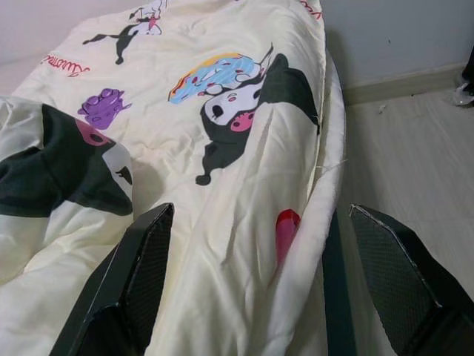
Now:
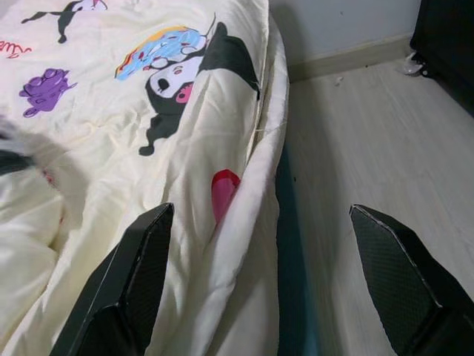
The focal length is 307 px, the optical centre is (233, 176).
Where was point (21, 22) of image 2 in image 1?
[82, 43]
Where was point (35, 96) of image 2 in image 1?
[91, 114]
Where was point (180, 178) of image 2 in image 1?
[247, 218]
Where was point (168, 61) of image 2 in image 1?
[222, 88]
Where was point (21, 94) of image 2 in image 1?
[79, 112]
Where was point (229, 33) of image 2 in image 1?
[290, 65]
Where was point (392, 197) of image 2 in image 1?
[439, 236]
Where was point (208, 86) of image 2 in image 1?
[271, 120]
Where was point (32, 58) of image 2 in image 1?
[90, 77]
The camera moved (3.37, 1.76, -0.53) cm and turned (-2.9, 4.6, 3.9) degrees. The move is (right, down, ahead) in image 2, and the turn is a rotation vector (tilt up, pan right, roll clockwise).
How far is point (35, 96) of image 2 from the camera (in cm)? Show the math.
In image 1: (91, 114)
Lens distortion: small
Without the rotation = (91, 114) rotated by (2.9, -4.6, -3.9) degrees = (53, 106)
Parallax in x = 53 - 35 = 18 px
Pixels from centre = 53 - 233 = -180 px
Depth = (focal length × move right - pixels from centre × move ahead) / parallax = (307 × 3.37 - (-180) × (-0.53)) / 18 = (1034.59 - 95.4) / 18 = 939.19 / 18 = 52.2 cm
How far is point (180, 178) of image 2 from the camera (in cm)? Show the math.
In image 1: (247, 218)
Lens distortion: small
Without the rotation = (247, 218) rotated by (2.9, -4.6, -3.9) degrees = (225, 202)
Parallax in x = 225 - 180 = 45 px
Pixels from centre = 225 - 233 = -8 px
Depth = (focal length × move right - pixels from centre × move ahead) / parallax = (307 × 3.37 - (-8) × (-0.53)) / 45 = (1034.59 - 4.24) / 45 = 1030.35 / 45 = 22.9 cm
